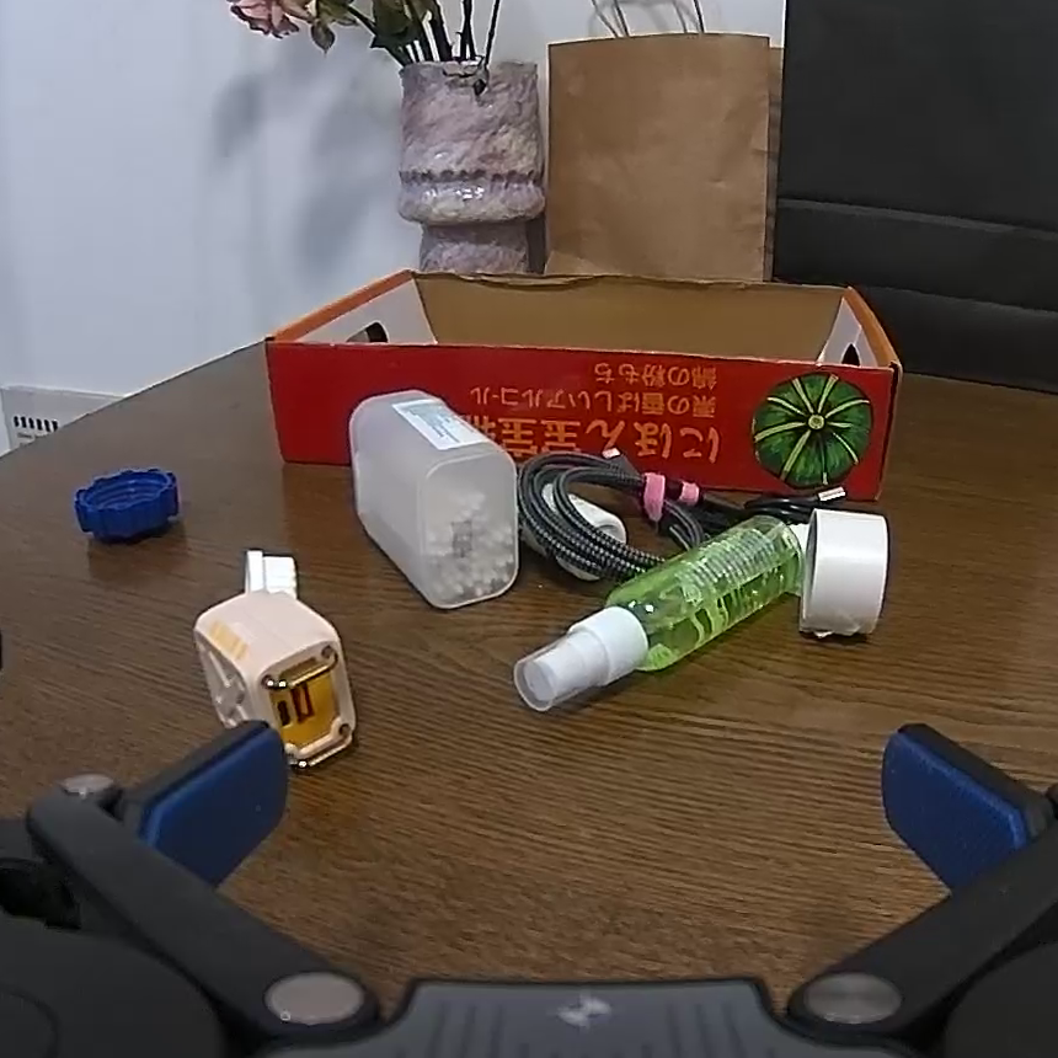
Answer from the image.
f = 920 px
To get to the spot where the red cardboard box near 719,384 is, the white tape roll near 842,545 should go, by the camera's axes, 2.7cm to the left, 7.5cm up and 12.5cm forward.
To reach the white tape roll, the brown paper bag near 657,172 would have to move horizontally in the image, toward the right.
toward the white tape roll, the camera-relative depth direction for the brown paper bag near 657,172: closer
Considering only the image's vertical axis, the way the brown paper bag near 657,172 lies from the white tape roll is up.
